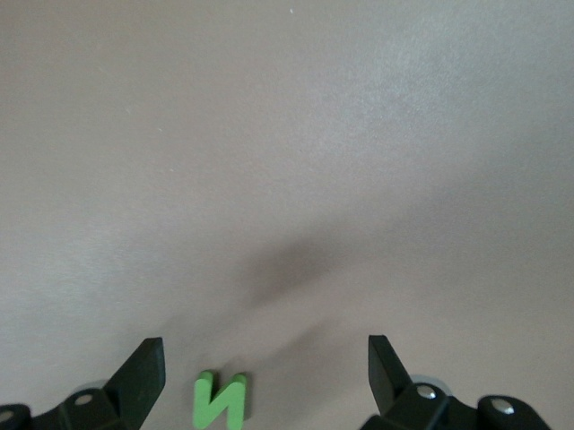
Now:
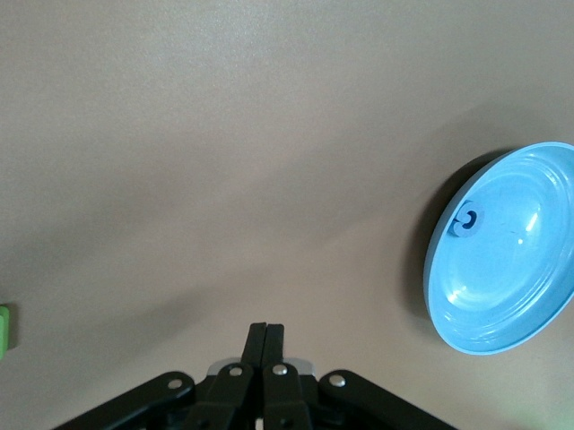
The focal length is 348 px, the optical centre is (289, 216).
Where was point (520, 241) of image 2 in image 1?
out of view
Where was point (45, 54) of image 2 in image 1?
[422, 111]
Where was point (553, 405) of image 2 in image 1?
out of view
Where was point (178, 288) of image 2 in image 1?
[522, 342]
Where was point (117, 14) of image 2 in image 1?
[481, 70]
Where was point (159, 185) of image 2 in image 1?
[509, 227]
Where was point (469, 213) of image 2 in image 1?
out of view
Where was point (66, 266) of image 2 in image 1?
[418, 310]
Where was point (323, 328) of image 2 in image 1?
out of view
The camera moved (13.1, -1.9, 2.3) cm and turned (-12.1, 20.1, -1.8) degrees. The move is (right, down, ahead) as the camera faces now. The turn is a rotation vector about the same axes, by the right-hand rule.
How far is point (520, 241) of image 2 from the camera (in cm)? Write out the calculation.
Match in image 1: out of view, so can't triangulate
Estimated depth ≈ 32.6 cm
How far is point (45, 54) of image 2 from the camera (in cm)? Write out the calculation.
Match in image 1: (422, 111)
Lens distortion: small
With the camera's turn undone = (422, 111) rotated by (12.1, -20.1, 1.8) degrees = (304, 37)
Shift in x = 304 − 45 = 259 px
Pixels from centre = 304 − 289 = 15 px
Depth = (focal length × move right − pixels from centre × move ahead) / shift = (348 × 13.1 − 15 × 2.3) / 259 = (4558.8 − 34.5) / 259 = 4524.3 / 259 = 17.5 cm
